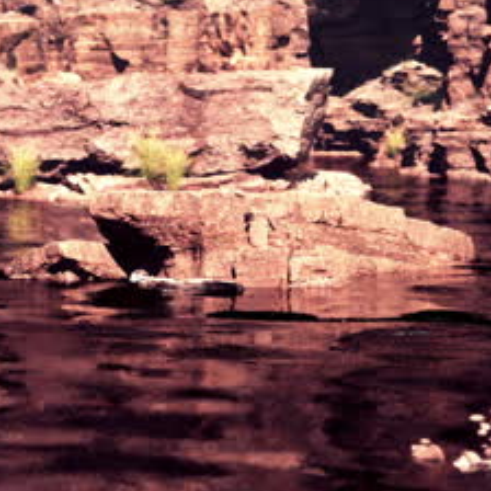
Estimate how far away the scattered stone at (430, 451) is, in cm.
1867.2
